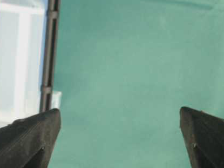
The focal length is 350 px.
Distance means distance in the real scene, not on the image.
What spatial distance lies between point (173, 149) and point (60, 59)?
0.16m

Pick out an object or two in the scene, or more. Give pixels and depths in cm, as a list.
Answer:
- case (21,51): 22.0 cm

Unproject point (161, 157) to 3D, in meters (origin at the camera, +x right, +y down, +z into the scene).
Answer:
(0.057, 0.084, 0.400)

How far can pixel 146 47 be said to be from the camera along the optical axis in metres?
0.37

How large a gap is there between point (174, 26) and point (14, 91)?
19.9 cm

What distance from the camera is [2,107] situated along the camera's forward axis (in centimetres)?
22.5

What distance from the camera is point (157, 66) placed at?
375 mm

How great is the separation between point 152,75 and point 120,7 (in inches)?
3.08

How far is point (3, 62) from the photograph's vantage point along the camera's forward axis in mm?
220

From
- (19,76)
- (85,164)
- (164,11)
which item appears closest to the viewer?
(19,76)

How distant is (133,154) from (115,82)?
8.8 centimetres

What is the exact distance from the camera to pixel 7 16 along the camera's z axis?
214mm

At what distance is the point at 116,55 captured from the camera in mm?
376

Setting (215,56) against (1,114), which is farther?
(215,56)

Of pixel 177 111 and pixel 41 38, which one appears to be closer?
pixel 41 38

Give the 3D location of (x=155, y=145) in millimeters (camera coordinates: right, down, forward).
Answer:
(50, 70, 397)

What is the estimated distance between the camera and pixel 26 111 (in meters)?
0.23

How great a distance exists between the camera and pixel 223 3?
1.159 feet
